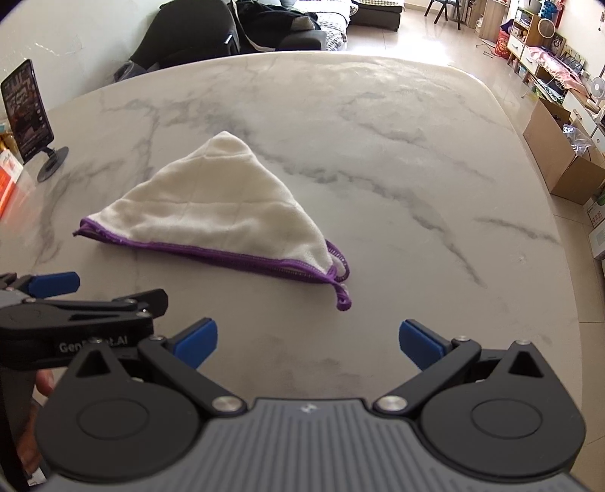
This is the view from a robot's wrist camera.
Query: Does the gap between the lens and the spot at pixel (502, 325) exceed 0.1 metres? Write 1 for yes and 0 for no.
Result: 1
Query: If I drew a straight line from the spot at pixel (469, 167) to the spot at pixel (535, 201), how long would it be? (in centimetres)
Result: My estimate is 8.7 centimetres.
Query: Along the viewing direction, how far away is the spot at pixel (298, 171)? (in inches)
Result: Maybe 10.1 inches.
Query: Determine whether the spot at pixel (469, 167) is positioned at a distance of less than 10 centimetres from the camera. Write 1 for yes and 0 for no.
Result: 0
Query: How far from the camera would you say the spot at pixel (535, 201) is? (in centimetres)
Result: About 23.0 centimetres.
